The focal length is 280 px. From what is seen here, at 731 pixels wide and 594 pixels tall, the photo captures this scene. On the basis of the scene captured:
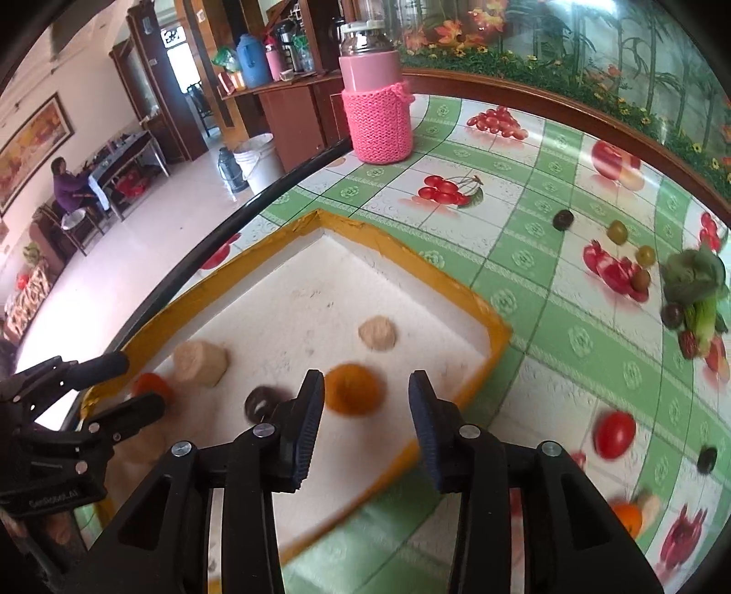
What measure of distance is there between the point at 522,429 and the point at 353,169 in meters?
0.323

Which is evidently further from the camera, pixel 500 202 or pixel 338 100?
pixel 338 100

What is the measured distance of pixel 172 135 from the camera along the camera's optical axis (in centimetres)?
239.3

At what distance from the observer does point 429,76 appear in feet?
2.615

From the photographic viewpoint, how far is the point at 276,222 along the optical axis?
0.281 m

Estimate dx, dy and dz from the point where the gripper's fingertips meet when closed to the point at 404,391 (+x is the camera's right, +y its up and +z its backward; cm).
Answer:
(2.4, -1.5, -3.3)

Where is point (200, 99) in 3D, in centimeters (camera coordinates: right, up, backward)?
(-237.4, 299.6, -276.0)

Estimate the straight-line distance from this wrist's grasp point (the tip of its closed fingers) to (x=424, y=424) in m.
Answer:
0.045

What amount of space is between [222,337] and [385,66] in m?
0.309

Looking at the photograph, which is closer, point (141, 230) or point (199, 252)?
point (199, 252)

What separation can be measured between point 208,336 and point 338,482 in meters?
0.154

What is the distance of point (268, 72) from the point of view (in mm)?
1065

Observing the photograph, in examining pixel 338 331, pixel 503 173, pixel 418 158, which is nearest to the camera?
pixel 338 331

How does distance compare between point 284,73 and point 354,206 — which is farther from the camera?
point 284,73

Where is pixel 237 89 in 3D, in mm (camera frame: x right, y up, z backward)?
(-781, 1334, -1230)

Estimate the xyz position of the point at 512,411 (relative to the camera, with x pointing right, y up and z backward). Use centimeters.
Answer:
(9.1, -6.5, -14.4)

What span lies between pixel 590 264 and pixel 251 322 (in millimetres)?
300

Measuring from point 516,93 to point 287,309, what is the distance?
1.046m

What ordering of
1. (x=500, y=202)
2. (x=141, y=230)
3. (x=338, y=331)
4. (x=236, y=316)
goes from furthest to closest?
(x=141, y=230) > (x=500, y=202) > (x=236, y=316) > (x=338, y=331)

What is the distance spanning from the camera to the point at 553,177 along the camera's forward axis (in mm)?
270

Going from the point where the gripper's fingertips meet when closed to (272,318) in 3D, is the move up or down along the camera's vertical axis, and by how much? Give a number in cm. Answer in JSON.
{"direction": "up", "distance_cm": 2.6}

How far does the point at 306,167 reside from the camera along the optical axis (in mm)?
331

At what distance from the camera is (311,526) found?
0.121 m

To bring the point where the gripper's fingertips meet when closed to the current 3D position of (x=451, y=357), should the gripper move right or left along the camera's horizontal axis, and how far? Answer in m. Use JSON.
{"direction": "right", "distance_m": 0.054}

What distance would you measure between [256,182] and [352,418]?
1848 millimetres

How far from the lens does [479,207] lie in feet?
0.818

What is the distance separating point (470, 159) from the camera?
30.6cm
